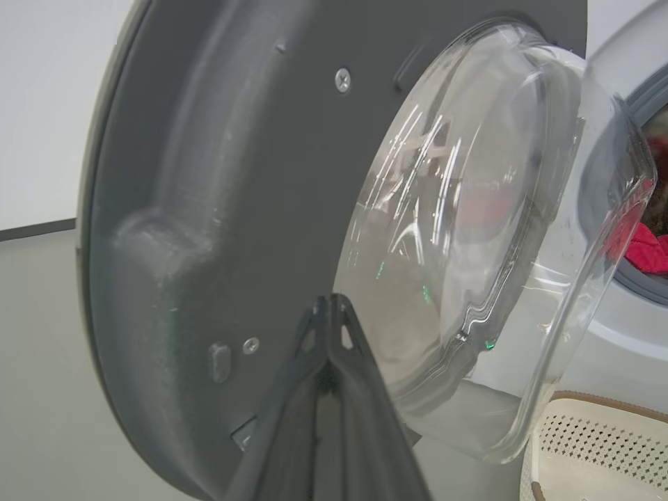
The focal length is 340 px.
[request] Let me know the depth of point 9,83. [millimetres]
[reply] Roughly 829 mm.
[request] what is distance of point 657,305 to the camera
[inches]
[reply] Close to 16.6 in.
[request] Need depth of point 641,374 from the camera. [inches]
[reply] Roughly 18.0 in.
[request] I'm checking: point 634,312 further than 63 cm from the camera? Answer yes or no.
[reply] No
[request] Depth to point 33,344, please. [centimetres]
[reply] Estimated at 73.8 cm.
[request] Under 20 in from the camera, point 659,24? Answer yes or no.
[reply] Yes
